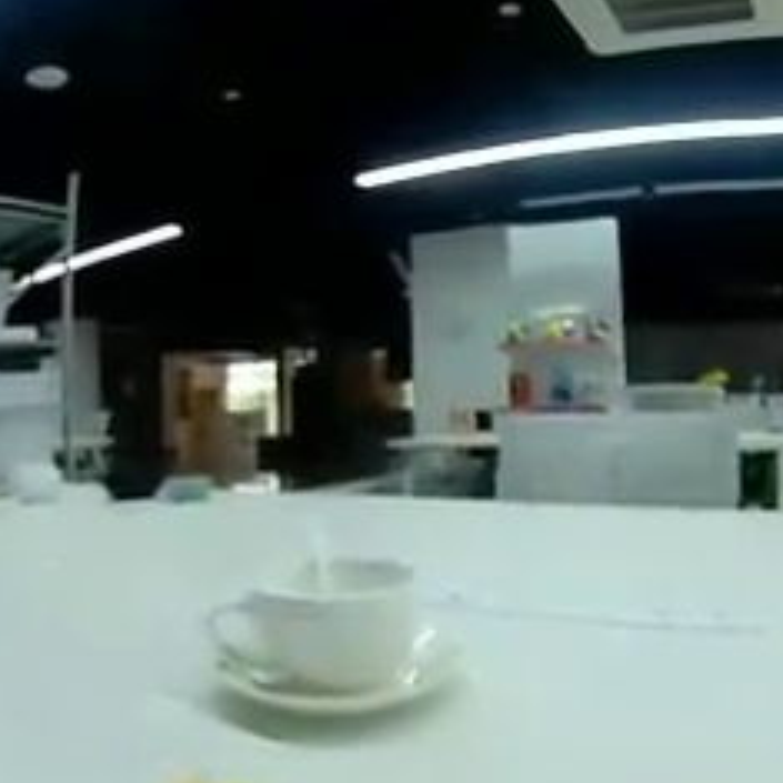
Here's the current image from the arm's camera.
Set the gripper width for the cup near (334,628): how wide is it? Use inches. The cup near (334,628): about 4.7 inches.
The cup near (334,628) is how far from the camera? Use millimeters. The cup near (334,628) sits about 360 millimeters away.
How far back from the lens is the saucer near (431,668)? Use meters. I'd estimate 0.417 meters.
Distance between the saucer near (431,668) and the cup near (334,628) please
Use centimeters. About 8.4 centimeters.
